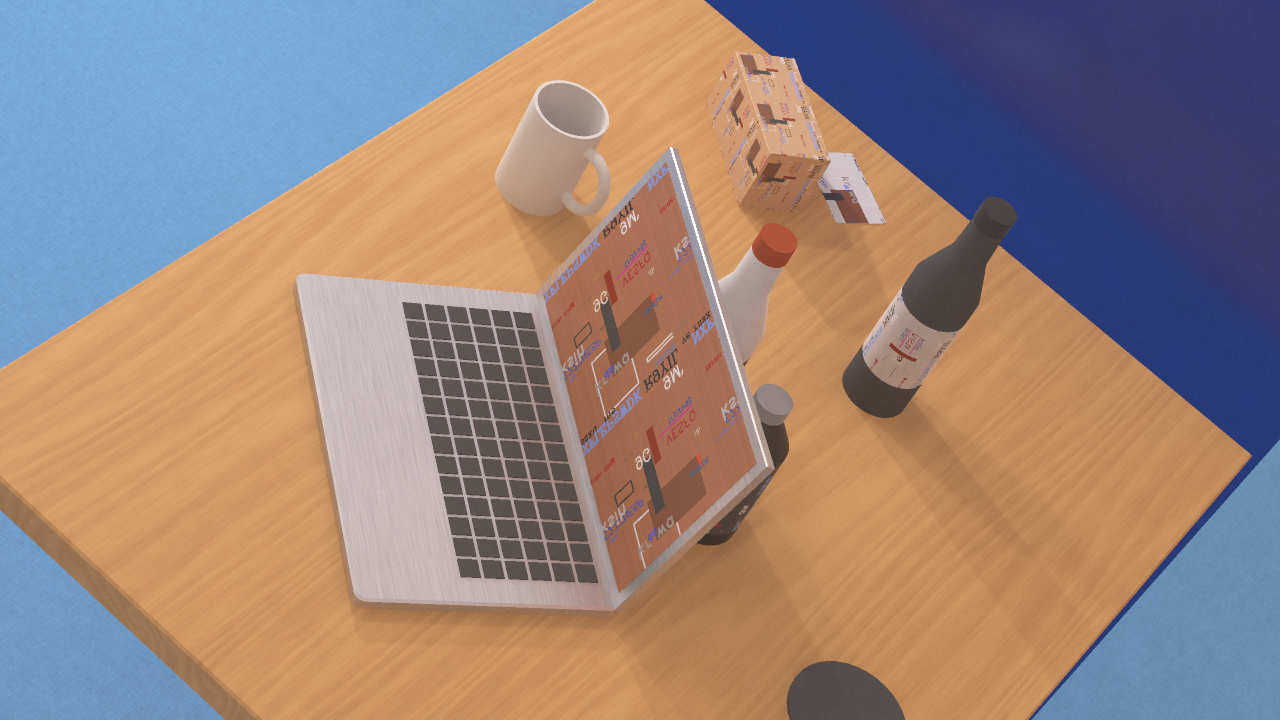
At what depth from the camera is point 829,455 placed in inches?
89.14

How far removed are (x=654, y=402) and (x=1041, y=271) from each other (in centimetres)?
69.4

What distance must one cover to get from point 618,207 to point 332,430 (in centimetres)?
29.6

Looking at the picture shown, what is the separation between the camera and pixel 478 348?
2171 mm

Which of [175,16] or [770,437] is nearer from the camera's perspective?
[770,437]

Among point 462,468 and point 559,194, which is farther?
point 559,194

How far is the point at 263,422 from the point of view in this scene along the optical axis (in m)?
2.06

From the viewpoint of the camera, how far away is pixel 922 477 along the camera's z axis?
2.29m

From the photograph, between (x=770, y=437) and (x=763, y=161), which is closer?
(x=770, y=437)

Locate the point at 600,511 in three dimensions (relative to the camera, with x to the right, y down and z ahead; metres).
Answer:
(-0.030, 0.116, 2.095)

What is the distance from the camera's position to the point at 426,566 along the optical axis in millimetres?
2011

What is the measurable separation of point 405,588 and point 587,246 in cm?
34.9

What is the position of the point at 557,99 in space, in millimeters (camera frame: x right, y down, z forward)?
(-69, -218, 2300)

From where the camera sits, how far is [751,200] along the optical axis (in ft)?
7.93

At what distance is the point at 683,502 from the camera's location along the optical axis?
2.02 m

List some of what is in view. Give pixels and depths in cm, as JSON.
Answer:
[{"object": "card", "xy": [848, 192], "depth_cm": 249.0}, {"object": "bottle", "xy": [926, 316], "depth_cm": 222.9}]

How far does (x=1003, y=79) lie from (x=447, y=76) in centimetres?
111.8

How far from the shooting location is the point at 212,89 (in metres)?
3.33
